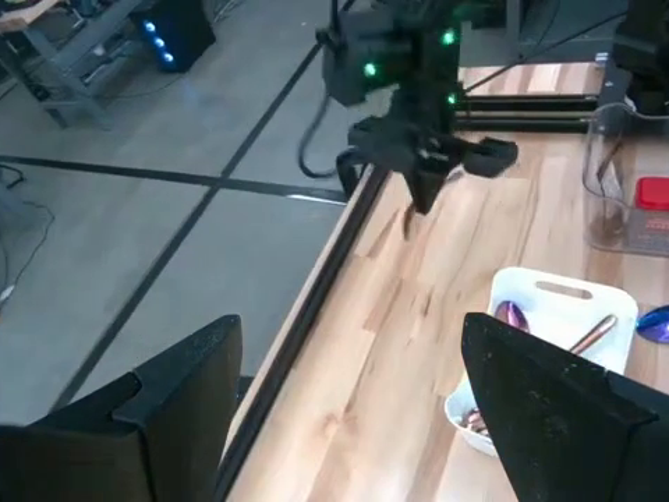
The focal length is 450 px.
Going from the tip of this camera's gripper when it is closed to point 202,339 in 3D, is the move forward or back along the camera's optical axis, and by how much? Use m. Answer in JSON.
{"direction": "back", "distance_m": 0.022}

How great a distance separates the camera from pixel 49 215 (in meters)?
2.822

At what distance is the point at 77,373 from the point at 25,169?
2264 mm

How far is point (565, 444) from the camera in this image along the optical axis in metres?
0.071

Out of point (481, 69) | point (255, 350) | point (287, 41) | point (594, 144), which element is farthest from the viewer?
point (287, 41)

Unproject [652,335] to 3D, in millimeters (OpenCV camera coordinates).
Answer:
(350, 93, 503)

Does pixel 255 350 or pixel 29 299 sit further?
pixel 29 299

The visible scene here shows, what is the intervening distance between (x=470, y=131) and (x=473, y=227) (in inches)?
9.05

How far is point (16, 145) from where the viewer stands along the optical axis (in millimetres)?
3703

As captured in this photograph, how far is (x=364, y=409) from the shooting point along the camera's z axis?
0.552 meters

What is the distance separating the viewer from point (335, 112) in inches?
100.45

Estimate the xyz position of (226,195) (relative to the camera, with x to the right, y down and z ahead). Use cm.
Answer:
(-57.5, -29.2, 237.8)

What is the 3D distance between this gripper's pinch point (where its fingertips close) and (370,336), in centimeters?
51.3

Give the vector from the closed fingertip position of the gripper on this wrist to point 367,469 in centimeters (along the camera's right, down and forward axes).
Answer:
(3.1, 22.7, 39.8)

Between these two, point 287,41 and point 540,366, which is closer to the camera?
point 540,366

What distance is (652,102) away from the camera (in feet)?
2.038

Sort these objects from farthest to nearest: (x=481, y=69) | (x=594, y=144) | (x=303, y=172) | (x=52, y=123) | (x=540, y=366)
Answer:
(x=52, y=123), (x=303, y=172), (x=481, y=69), (x=594, y=144), (x=540, y=366)

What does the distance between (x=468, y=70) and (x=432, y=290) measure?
52.4cm

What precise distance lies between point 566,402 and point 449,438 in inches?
18.88

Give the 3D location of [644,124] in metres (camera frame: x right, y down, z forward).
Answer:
(0.406, -0.165, 0.602)

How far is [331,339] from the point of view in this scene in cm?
62.9

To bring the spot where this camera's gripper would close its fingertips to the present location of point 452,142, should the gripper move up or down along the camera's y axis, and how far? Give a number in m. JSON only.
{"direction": "up", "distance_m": 0.130}

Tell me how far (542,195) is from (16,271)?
113.68 inches

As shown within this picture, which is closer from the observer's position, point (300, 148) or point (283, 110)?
point (300, 148)

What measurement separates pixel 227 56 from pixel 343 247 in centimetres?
324.0

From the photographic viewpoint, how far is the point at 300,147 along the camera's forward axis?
2.439m

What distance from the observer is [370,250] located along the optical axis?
0.709 meters
